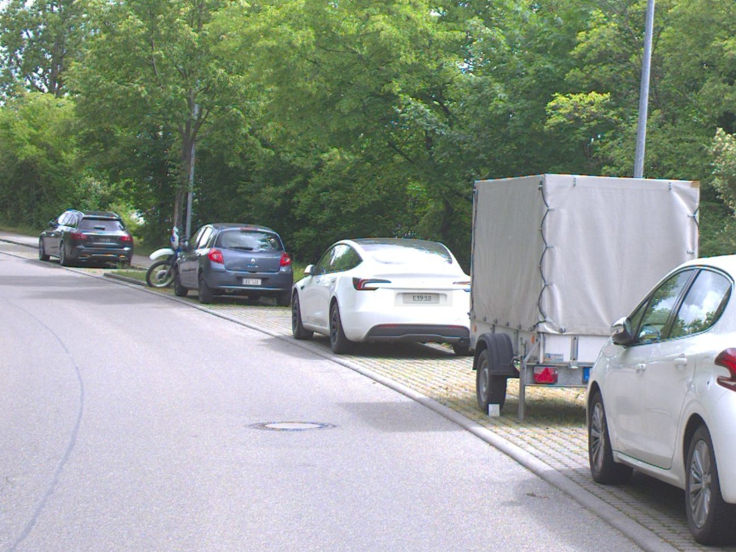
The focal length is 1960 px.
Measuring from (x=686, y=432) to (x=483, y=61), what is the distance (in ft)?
82.4

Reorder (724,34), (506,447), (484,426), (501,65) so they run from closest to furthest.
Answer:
(506,447) → (484,426) → (724,34) → (501,65)

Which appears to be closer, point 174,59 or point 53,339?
point 53,339

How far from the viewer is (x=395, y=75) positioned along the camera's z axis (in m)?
36.6

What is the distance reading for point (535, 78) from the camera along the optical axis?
104ft

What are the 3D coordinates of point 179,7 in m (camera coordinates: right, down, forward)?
(-4.25, -6.03, 44.39)

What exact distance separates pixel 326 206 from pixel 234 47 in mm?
8207

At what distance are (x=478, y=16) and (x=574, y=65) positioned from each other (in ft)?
19.1

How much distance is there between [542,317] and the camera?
16.2 meters

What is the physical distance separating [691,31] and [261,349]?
828 cm

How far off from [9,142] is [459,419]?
62.3 meters

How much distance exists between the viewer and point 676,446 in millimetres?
10636

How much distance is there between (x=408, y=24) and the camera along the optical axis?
35256 millimetres

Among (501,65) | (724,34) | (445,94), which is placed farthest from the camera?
(445,94)

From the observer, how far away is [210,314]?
33.6m

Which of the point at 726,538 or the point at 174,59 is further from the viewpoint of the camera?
the point at 174,59

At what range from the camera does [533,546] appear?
10.2 meters

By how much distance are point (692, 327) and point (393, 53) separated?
27586mm

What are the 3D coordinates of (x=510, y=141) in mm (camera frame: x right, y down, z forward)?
(2312, -2167, 31713)

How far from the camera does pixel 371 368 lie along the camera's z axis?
22.1m

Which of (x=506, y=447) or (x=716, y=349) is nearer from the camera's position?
(x=716, y=349)

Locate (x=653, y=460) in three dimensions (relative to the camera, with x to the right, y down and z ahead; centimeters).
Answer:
(164, 105, 1122)

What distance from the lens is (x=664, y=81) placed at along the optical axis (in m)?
28.6
